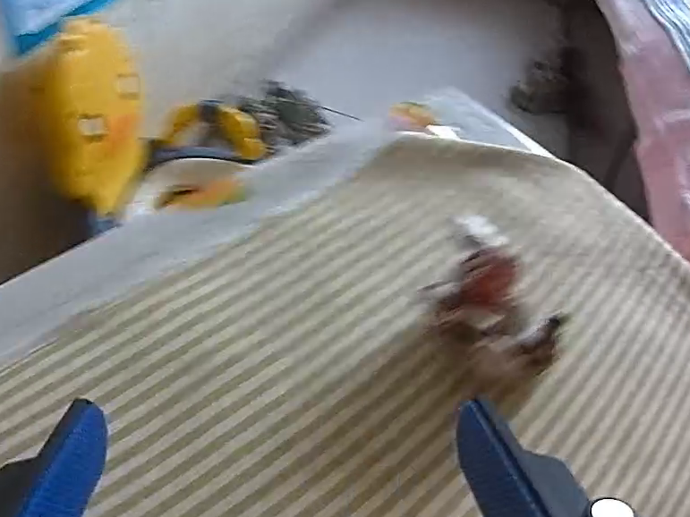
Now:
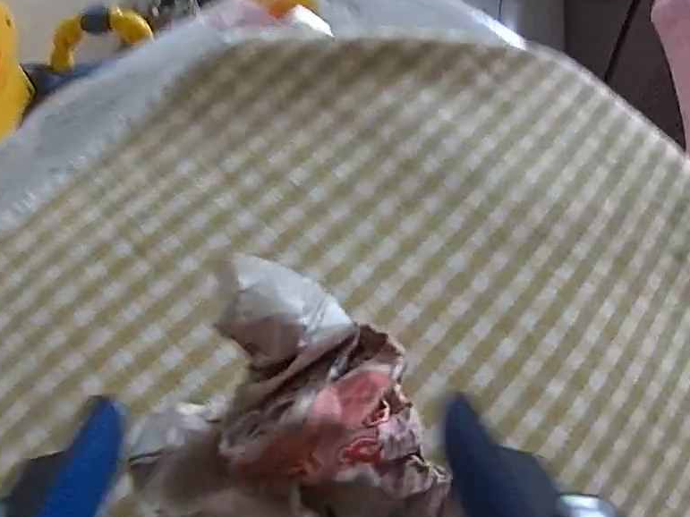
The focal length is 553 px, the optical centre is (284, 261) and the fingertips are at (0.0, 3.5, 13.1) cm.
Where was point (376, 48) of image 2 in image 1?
[482, 151]
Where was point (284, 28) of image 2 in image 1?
[430, 134]
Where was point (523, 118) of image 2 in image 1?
[559, 197]
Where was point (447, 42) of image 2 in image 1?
[519, 152]
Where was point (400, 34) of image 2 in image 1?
[494, 145]
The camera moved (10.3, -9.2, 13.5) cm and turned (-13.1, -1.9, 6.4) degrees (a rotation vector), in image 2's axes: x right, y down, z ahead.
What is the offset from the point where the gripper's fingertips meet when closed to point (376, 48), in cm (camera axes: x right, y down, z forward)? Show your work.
In image 1: (482, 151)
Lens distortion: too large to triangulate
Depth ~ 20.8 cm
Right of the camera ~ 3.7 cm
Down from the camera ~ -8.5 cm
Offset = (right, down, depth) - fingertips = (3.7, -8.5, 20.8) - (0.0, 3.5, 13.1) = (3.7, -12.0, 7.7) cm
Between the fingers? no
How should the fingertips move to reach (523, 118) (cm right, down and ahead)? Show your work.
In image 1: (559, 197)
Lens distortion: large, but it mostly cancels out here
Without the rotation = (559, 197) rotated by (13.1, 1.9, -6.4) degrees = (583, 26)
Disparity in y = 26 - 118 = -92 px
Pixels from centre = 26 - 261 = -235 px
Depth = (focal length * move down - pixels from centre * move ahead) / disparity = (553 * (-9.2) - (-235) * 13.5) / (-92) = (-5087.6 - (-3172.5)) / (-92) = -1915.1 / (-92) = 20.8 cm
Right of the camera ~ 9.9 cm
Down from the camera ~ -5.9 cm
Offset = (right, down, depth) - fingertips = (9.9, -5.9, 20.8) - (0.0, 3.5, 13.1) = (9.9, -9.4, 7.7) cm
Between the fingers? no
